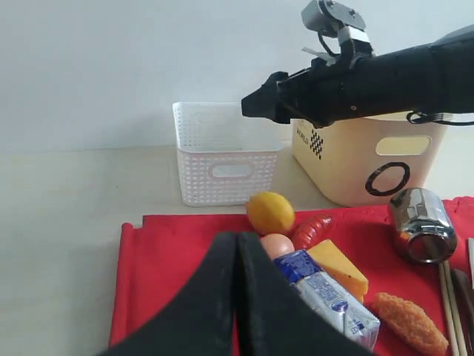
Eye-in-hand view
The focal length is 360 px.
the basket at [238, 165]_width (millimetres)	135
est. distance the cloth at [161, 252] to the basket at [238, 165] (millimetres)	152
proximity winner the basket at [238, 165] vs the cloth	cloth
